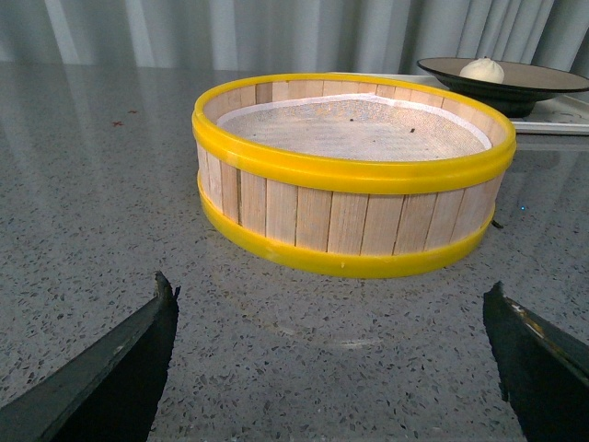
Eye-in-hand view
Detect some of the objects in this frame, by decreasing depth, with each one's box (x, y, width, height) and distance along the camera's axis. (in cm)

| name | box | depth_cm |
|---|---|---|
| white tray | [361, 74, 228, 61] | 53.2 |
| white garlic bulb | [459, 58, 45, 26] | 44.0 |
| yellow wooden round container | [192, 74, 323, 204] | 18.2 |

